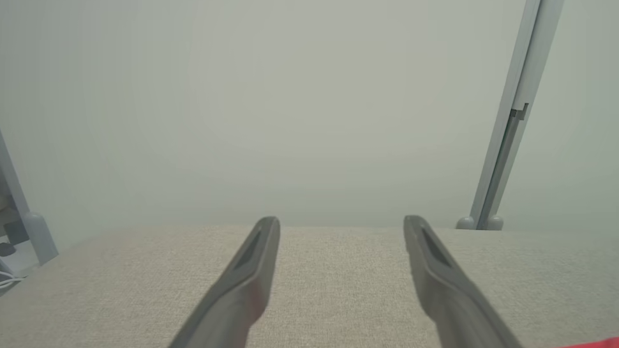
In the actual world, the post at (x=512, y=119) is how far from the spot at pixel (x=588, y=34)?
0.209 m
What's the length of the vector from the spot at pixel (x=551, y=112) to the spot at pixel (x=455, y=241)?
0.461 m
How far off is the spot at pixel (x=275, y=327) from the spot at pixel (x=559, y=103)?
0.718 m
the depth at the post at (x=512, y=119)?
0.626 m
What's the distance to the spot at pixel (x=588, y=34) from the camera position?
0.557 m
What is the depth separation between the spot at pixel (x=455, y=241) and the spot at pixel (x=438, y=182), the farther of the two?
0.292 m
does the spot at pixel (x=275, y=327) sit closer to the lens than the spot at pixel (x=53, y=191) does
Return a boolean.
True
